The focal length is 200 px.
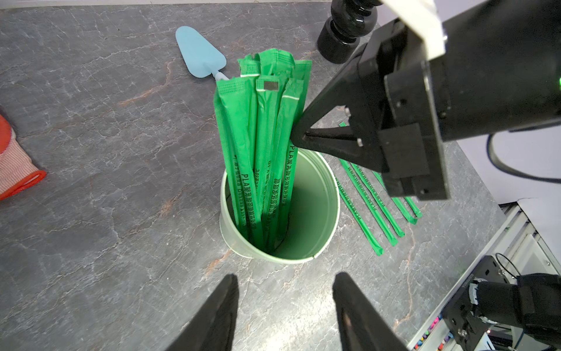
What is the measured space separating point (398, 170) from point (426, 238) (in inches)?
15.14

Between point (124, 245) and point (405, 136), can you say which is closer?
point (405, 136)

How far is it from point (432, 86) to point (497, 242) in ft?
1.945

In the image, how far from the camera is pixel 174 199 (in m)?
0.281

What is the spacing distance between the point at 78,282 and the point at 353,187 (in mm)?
411

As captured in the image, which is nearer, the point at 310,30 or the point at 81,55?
the point at 81,55

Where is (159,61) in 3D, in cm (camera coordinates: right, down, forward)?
(-21.6, -18.1, 34.3)

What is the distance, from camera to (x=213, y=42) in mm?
392

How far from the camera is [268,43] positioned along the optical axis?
43.7 centimetres

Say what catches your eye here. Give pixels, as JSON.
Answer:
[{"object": "cup", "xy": [318, 213]}]

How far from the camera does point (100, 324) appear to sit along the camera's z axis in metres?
0.219

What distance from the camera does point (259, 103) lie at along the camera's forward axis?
5.44 inches

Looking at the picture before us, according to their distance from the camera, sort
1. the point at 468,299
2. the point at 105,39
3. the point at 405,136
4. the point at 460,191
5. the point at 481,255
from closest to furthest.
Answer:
1. the point at 405,136
2. the point at 105,39
3. the point at 468,299
4. the point at 481,255
5. the point at 460,191

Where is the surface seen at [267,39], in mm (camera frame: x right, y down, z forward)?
(-34, -279, 440)

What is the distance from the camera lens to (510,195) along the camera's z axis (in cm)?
52.1

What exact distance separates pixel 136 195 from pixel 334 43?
472mm

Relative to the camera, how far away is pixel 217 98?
136 millimetres

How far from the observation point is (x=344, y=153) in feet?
0.428
